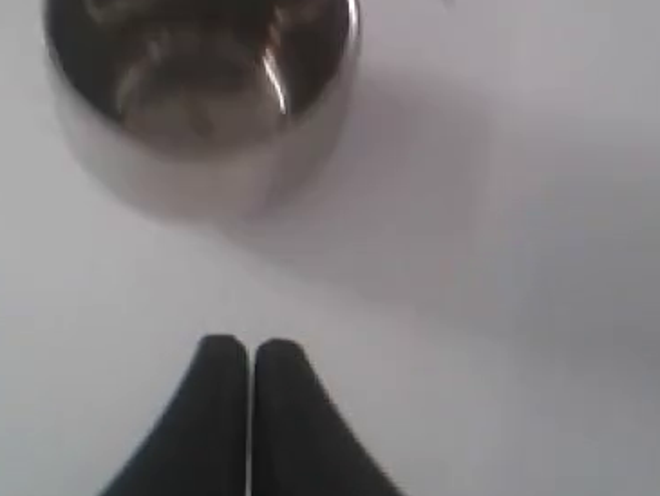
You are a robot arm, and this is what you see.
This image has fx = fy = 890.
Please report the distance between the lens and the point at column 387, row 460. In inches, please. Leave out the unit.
10.1
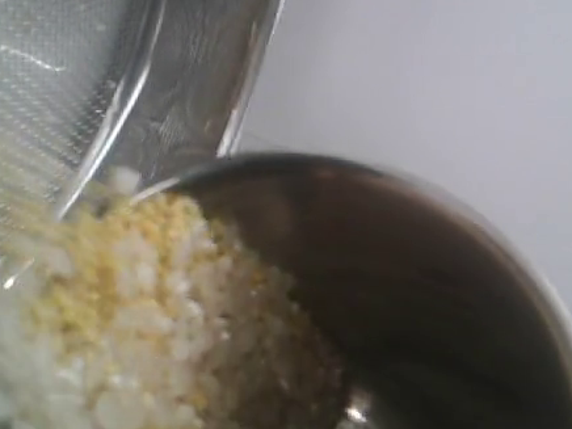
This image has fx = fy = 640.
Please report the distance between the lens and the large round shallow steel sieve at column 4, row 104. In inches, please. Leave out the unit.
7.5
